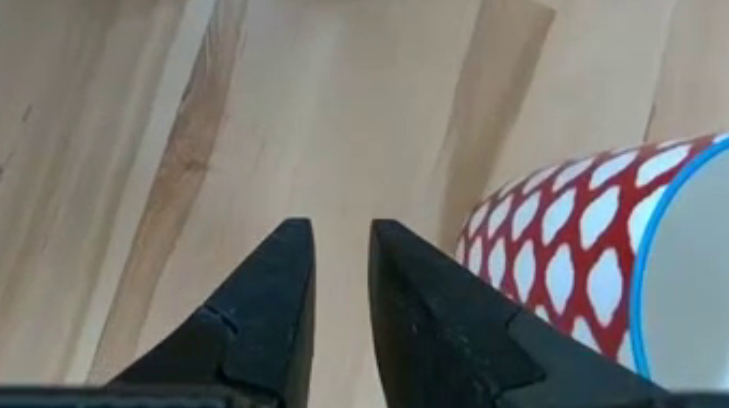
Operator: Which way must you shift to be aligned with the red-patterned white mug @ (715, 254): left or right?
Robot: Right.
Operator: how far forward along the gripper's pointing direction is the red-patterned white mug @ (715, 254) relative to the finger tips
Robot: About 84 mm.
